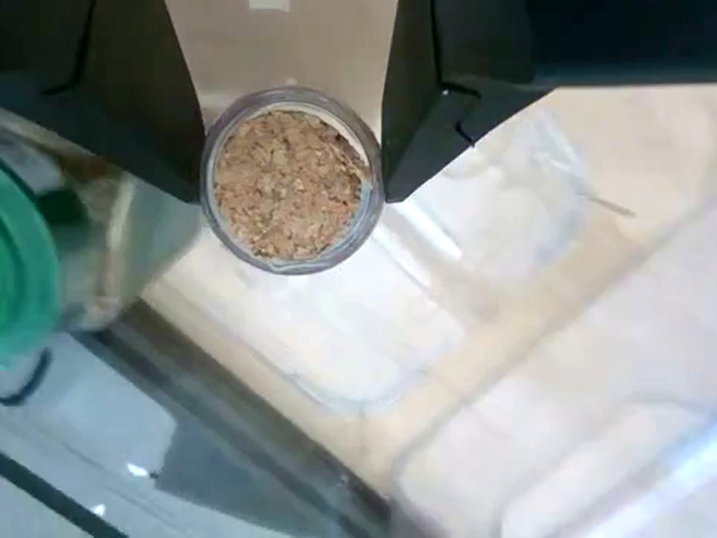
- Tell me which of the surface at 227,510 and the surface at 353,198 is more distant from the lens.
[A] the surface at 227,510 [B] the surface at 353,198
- A
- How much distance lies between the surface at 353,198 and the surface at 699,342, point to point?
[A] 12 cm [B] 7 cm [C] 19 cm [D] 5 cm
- C
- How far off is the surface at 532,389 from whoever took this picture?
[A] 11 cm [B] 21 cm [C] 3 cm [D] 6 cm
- B
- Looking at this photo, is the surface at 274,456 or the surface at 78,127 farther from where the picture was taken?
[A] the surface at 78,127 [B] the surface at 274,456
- B
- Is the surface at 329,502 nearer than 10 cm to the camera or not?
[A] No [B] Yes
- A
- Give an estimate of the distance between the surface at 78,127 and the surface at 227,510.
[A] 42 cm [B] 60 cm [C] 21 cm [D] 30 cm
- C
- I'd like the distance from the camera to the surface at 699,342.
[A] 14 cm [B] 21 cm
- B
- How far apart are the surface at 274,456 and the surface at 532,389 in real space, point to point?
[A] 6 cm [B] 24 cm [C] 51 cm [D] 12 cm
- D
